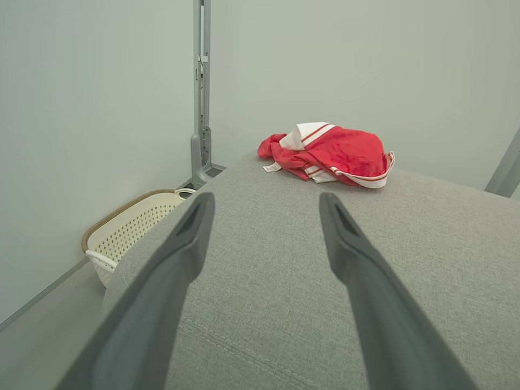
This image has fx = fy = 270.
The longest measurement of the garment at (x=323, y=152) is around 24 cm.
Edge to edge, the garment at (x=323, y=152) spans 10 cm.
